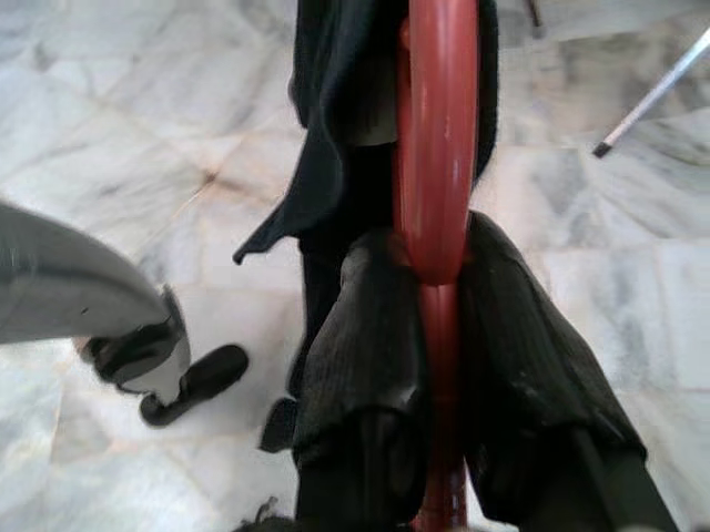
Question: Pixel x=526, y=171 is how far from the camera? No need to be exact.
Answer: 38 in.

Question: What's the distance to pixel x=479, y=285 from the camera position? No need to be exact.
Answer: 3 in.

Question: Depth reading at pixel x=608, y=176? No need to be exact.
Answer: 38 in.

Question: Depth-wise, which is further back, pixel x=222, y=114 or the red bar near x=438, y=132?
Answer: Pixel x=222, y=114.

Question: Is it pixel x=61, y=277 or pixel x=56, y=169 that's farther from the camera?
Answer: Pixel x=56, y=169.

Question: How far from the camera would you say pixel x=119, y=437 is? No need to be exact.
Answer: 28 in.

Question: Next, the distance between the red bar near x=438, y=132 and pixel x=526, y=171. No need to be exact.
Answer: 39 in.

